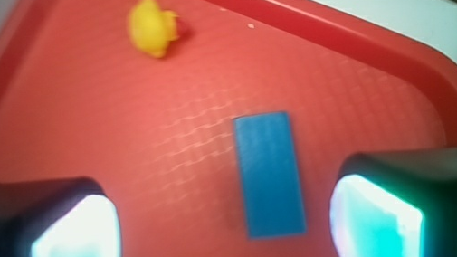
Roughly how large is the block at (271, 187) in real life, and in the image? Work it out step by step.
Actual size ≈ 6.2 cm
Edge pixels: (261, 114), (278, 237)
Apparent size = √((278 - 261)² + (237 - 114)²) = 124 px
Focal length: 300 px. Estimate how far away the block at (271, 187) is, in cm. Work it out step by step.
Depth = focal length · actual size / apparent size = 300 · 6.2 / 124 = 15.0 cm
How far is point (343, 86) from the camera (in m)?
0.170
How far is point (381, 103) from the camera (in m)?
0.166
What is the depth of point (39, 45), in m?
0.203
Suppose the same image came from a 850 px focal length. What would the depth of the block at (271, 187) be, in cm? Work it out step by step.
Depth = focal length · actual size / apparent size = 850 · 6.2 / 124 = 42.5 cm
